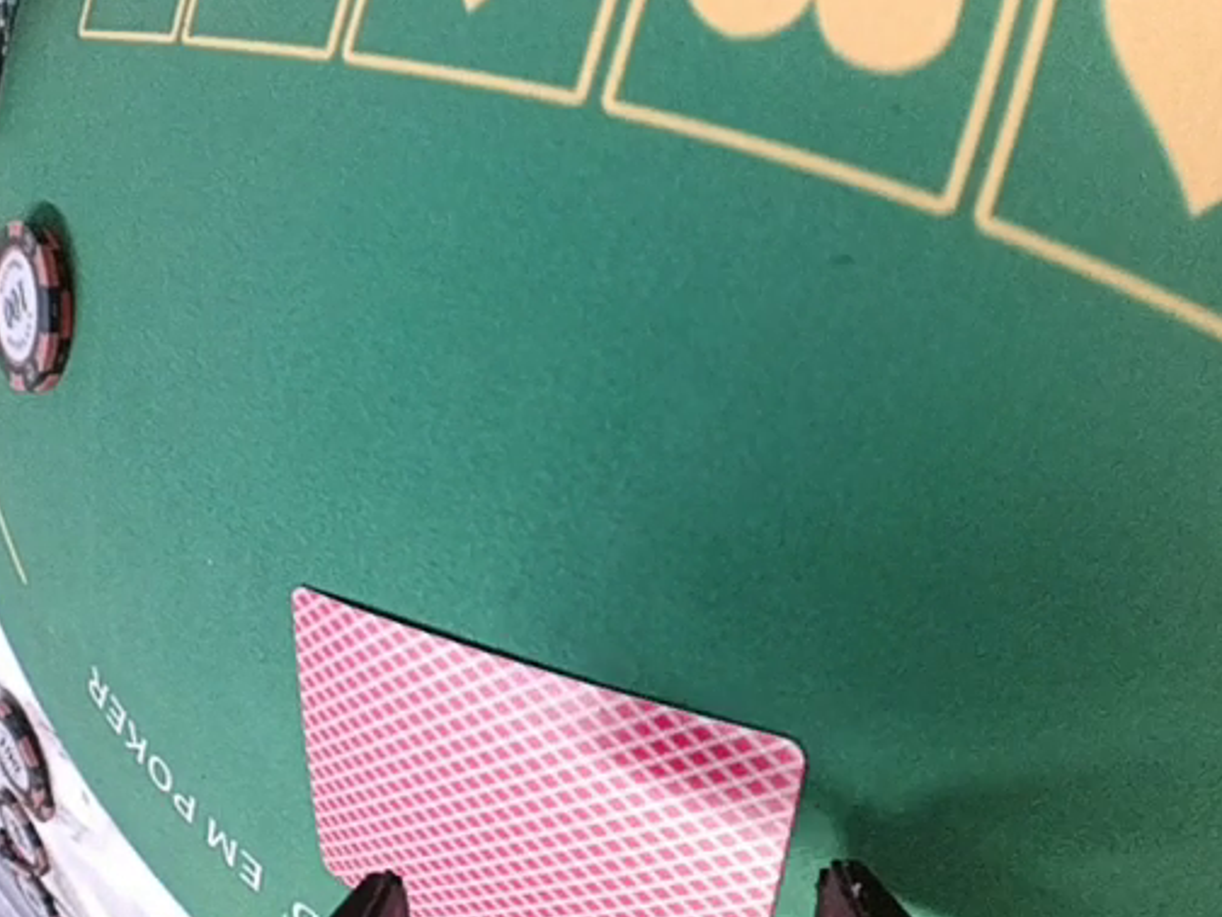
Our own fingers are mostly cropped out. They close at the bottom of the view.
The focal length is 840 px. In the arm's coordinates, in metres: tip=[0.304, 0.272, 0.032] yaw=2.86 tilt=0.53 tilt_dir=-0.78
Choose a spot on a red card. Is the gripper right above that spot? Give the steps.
Red card: pixel (590, 835)
Going straight down, the gripper lands at: (675, 837)
Gap right in the picture ≈ -0.013 m
Gap up in the picture ≈ -0.004 m
Picture right, in the arm's axes = (cos(yaw), sin(yaw)) = (cos(2.86), sin(2.86)) = (-0.961, 0.278)
Picture up, in the arm's axes = (-sin(yaw), cos(yaw)) = (-0.278, -0.961)
Move = gap right × picture right + gap up × picture up = -0.013 × (-0.961, 0.278) + (-0.004) × (-0.278, -0.961) = (0.014, 0.000) m
Target = tip + move = (0.304, 0.272) + (0.014, 0.000) = (0.318, 0.272) m
Length of the move = √(0.014² + 0.000²) = 0.014 m
Lined up (within 0.02 m)? 0.014 < 0.02, so yes
